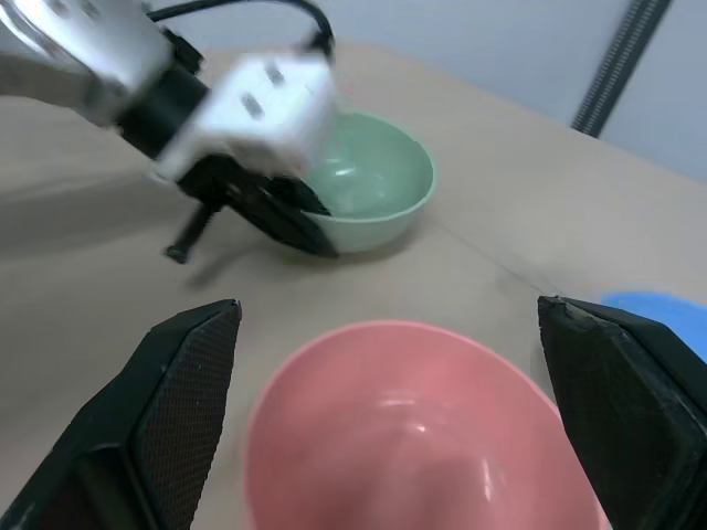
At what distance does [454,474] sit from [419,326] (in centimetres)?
7.4

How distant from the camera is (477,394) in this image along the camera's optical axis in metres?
0.216

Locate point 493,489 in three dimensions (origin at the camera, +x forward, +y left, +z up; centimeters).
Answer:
(20.5, -6.9, -10.7)

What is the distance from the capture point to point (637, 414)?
0.065 meters

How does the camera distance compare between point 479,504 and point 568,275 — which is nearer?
point 479,504

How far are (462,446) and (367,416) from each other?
5.0 cm

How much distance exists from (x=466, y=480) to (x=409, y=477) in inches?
1.10

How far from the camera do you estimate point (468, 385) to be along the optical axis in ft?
0.714

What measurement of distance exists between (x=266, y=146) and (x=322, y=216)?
0.324 ft

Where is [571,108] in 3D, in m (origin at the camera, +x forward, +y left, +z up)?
(0.835, -0.433, 0.302)

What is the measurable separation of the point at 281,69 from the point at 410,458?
0.626 feet

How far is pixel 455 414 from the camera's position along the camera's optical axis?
0.732 feet

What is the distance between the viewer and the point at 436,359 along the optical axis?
21.9 centimetres

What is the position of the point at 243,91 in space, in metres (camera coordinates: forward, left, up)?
(0.190, 0.046, 0.076)

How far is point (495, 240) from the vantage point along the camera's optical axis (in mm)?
372

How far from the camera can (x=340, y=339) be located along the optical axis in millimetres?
204

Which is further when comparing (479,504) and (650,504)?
(479,504)

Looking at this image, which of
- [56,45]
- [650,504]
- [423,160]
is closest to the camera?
[650,504]

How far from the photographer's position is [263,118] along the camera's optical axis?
0.181 meters

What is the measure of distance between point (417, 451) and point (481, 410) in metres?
0.038

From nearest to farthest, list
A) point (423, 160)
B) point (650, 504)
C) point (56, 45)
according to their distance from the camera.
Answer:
point (650, 504)
point (56, 45)
point (423, 160)

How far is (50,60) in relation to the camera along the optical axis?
0.596 feet
